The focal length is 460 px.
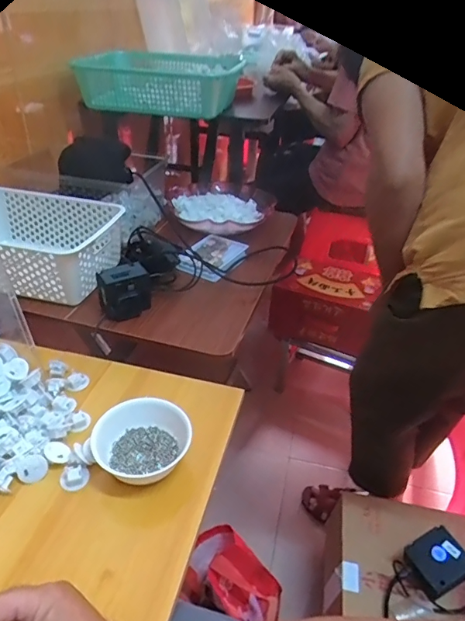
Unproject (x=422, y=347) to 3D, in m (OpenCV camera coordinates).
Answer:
(0.233, 0.045, 0.556)

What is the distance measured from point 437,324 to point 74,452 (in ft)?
1.508

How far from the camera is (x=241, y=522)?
3.577ft

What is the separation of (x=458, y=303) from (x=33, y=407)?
0.546 metres

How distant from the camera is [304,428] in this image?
127.9cm

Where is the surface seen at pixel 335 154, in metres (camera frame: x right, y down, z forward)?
(0.272, -0.414, 1.206)

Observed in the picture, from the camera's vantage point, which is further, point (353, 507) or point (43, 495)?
point (353, 507)

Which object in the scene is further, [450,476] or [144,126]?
[144,126]

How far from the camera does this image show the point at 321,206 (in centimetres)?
144.6

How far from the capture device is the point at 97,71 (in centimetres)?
102.4

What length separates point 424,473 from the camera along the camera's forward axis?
1.086 metres

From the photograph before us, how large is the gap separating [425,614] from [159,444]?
483mm

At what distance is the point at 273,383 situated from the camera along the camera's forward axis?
139.2 cm

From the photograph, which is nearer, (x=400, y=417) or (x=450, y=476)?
(x=400, y=417)

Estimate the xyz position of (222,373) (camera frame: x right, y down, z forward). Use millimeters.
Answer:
(-29, 174, 1256)

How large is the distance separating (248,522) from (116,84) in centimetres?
107.7

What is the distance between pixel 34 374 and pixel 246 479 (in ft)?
2.316

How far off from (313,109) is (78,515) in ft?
3.766

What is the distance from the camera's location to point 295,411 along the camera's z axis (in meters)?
1.323

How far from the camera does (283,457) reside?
117.3cm

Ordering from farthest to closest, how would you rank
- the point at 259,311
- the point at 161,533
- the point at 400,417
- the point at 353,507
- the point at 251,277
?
1. the point at 259,311
2. the point at 251,277
3. the point at 353,507
4. the point at 400,417
5. the point at 161,533

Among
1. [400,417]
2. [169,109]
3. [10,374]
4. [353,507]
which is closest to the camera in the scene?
[10,374]

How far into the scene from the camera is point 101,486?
53.4 cm
